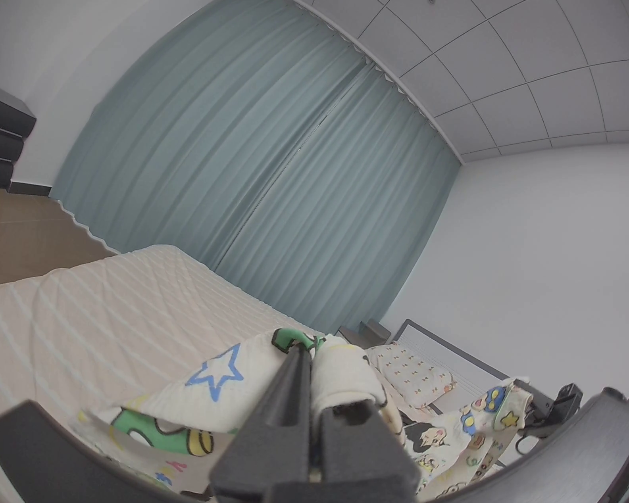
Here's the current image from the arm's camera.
**The spot at 397,98 is it farther from camera than the spot at 216,122?**
Yes.

**how far away is the spot at 195,96 from the camera in this shot
Answer in m.**
1.20

**Quick one: depth of the spot at 452,356? Answer in m.**
1.23

**From where this photo was taken, how far away is the spot at 408,197? Answer in m.**
1.96

**How far off is the spot at 450,326 from whoever took this picture? Answer in m.**
1.41

**If I'm looking through this camera, how far away is the spot at 370,197? Answer in m.**
1.82

**Judging from the image, how far is the spot at 370,197 from the spot at 216,122? Answer in m.**
1.46

